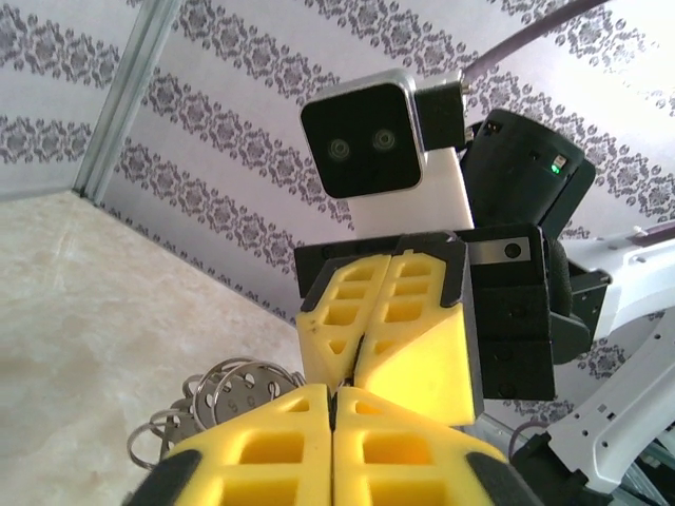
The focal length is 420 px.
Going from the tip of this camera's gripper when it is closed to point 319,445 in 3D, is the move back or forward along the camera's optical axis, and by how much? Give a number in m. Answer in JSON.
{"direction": "back", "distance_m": 0.027}

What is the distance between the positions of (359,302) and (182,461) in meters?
0.075

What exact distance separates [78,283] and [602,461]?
0.595 metres

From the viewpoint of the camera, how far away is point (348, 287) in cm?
13.8

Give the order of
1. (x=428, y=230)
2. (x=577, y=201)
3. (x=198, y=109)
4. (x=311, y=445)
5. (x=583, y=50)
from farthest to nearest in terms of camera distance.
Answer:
(x=198, y=109) → (x=583, y=50) → (x=577, y=201) → (x=428, y=230) → (x=311, y=445)

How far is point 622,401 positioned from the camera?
395 mm

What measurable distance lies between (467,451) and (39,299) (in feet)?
1.642

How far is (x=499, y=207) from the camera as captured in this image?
218 mm

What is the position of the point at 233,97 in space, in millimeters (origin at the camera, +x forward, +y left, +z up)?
(691, 162, 266)

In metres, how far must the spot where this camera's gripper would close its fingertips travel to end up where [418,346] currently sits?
0.027

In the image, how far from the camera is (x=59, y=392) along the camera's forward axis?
0.359m

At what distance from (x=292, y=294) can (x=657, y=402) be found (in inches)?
21.23

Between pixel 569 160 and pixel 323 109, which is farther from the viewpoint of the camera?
pixel 569 160

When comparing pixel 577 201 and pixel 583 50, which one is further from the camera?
pixel 583 50

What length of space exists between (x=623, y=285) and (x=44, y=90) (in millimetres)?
704

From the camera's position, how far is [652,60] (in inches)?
23.59

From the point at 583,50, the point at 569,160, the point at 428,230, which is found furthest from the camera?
the point at 583,50

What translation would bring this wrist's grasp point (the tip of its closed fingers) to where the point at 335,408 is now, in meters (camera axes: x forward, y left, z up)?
(-0.014, 0.000, 0.005)

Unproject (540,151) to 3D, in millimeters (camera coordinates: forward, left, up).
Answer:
(209, -107, 53)

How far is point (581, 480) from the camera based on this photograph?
15.59 inches

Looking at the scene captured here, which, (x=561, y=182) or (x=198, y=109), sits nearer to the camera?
(x=561, y=182)

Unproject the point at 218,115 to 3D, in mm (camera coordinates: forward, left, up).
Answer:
(702, 189, 239)

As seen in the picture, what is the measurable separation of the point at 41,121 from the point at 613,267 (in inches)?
28.03

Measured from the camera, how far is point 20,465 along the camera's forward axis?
0.295 meters

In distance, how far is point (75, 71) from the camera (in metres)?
0.598

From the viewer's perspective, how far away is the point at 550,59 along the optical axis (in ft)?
2.018

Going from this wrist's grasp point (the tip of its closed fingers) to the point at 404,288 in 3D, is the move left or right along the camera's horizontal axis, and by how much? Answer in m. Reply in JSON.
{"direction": "right", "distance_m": 0.022}
